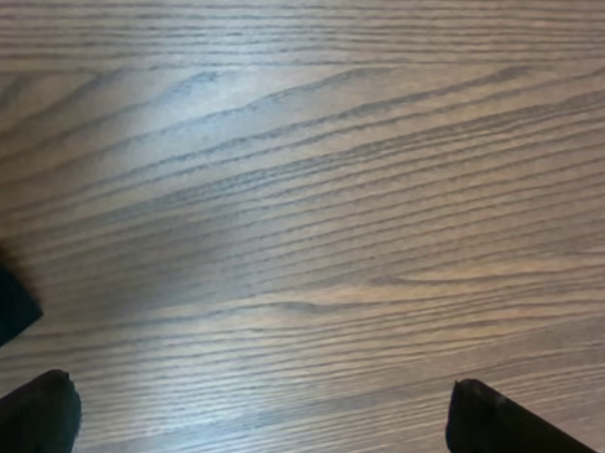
For the spot at pixel [595, 365] and the spot at pixel [588, 113], which is farther from the camera? Answer in a sentence.
Answer:
In this photo, of the spot at pixel [595, 365] and the spot at pixel [588, 113], the more distant one is the spot at pixel [595, 365].
Which has the larger depth value, the spot at pixel [222, 208] or the spot at pixel [530, 138]? Answer in a sentence.
Answer:
From the camera's viewpoint, the farther of the spot at pixel [222, 208] and the spot at pixel [530, 138] is the spot at pixel [530, 138].
Camera-to-spot at pixel [370, 65] range? Answer in a sentence.
Answer:
The spot at pixel [370, 65] lies at roughly 0.257 m from the camera.
Tell me the distance from the viewpoint to the spot at pixel [463, 123]. Answer in a sentence.
Answer:
The camera sees the spot at pixel [463, 123] at a depth of 0.284 m.
Compute the norm of the vector from the spot at pixel [492, 74] to the spot at pixel [370, 65]. Answer in a sentence.
Answer:
The distance from the spot at pixel [492, 74] to the spot at pixel [370, 65] is 0.078 m.
distance from camera to the spot at pixel [492, 74]? Answer in a sentence.
Answer:
From the lens, the spot at pixel [492, 74] is about 0.284 m away.
